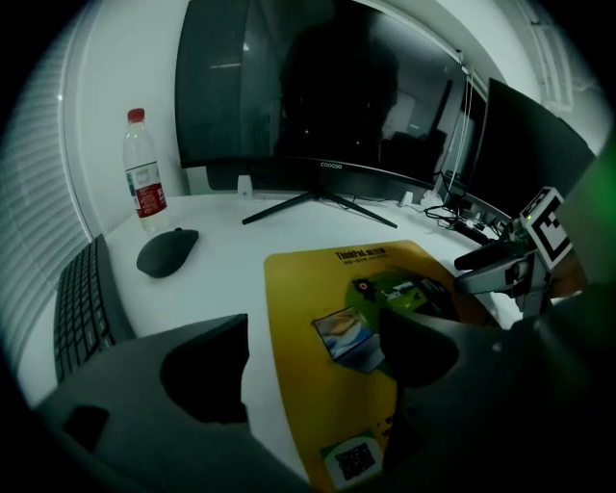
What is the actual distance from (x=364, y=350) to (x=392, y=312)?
4.7 centimetres

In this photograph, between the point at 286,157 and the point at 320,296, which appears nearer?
the point at 320,296

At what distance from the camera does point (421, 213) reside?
444 millimetres

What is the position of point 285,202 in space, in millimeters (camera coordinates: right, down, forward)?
(-55, -91, 301)

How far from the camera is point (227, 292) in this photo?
5.36 inches

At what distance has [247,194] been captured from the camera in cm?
36.5

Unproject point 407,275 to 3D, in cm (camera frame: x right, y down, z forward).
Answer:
(13.6, 4.3, 18.1)

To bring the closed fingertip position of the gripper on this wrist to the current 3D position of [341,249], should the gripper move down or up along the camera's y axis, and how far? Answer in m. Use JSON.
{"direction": "up", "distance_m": 0.046}

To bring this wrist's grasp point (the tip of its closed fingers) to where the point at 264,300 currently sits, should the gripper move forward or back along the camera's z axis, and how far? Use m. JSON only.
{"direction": "forward", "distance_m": 0.024}

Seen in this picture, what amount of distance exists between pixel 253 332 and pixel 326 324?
0.064 m

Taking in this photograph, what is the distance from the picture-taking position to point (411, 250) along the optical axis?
0.235m

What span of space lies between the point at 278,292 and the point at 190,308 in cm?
9.3

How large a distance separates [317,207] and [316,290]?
0.789ft

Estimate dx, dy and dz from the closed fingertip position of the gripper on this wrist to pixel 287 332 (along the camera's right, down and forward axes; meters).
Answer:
(-0.028, 0.021, 0.002)

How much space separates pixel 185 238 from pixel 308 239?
186mm

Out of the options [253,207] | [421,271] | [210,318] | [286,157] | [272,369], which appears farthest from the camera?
[253,207]

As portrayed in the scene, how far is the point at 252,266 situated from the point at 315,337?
0.110m

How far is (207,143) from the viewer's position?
199mm

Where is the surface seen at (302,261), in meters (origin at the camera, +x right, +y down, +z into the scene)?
(-0.011, 0.021, 0.186)

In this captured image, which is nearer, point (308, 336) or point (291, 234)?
point (308, 336)

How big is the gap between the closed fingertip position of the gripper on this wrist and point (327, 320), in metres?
0.022

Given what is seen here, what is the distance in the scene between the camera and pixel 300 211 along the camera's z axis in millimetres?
316

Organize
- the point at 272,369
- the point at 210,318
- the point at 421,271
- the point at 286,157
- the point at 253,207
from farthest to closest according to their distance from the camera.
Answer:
the point at 253,207 → the point at 286,157 → the point at 421,271 → the point at 210,318 → the point at 272,369

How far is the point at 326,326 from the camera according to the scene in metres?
0.118

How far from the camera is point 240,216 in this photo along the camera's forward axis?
0.897 ft

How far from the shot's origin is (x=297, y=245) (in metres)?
0.216

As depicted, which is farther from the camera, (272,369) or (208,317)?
(208,317)
